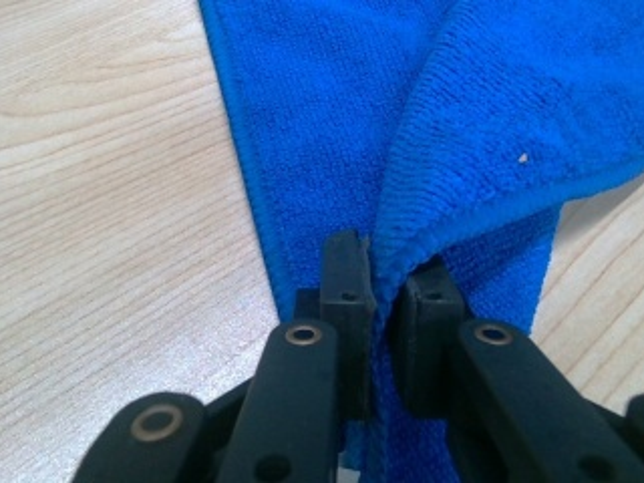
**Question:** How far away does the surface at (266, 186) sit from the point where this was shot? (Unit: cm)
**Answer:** 11.6

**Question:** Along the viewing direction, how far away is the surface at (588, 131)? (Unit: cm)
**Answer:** 12.3

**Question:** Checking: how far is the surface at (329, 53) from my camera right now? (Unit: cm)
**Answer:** 13.8

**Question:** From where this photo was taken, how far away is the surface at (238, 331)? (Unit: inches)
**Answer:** 4.3

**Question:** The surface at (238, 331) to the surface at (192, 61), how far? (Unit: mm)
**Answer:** 92

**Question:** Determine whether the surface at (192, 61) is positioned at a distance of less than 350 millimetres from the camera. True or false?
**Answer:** true

